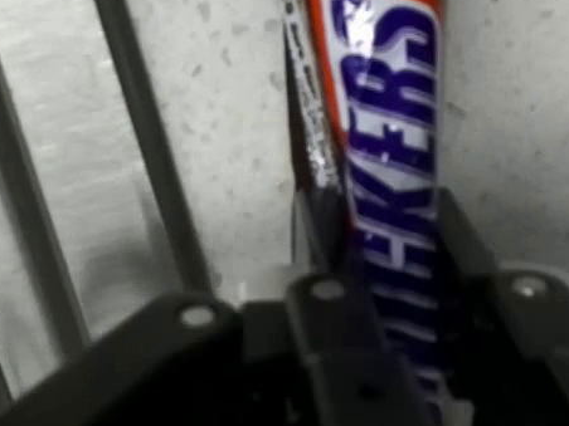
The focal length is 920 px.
Does the camera see point (193,89) at a greater distance than point (141,326)?
Options: No | Yes
=> Yes
How far back from the lens is point (307,137)?
Options: 250 millimetres | 156 millimetres | 97 millimetres
=> 156 millimetres
Range to point (489,102)?
Options: 120 millimetres | 192 millimetres
=> 192 millimetres
What's the depth of point (304,106) in this frame?
Options: 105 millimetres | 154 millimetres
=> 154 millimetres
Let me check the distance from point (382,366) to point (489,102).
Options: 102 millimetres | 33 millimetres | 19 millimetres | 58 millimetres
=> 102 millimetres
Checking: how far is point (382,366) from my camera right now?
Options: 104 millimetres | 12 millimetres | 51 millimetres | 25 millimetres
=> 104 millimetres
